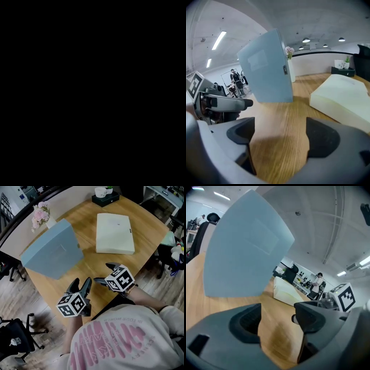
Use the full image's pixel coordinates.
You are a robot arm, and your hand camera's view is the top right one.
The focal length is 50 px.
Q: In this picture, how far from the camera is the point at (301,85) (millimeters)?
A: 401 mm
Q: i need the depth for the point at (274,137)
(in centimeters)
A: 14.2 cm
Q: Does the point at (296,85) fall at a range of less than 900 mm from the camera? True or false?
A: True
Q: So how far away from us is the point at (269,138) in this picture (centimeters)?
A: 14.1 cm
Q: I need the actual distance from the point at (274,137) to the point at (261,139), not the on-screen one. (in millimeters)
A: 48 mm
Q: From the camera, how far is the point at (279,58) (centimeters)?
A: 17.3 cm
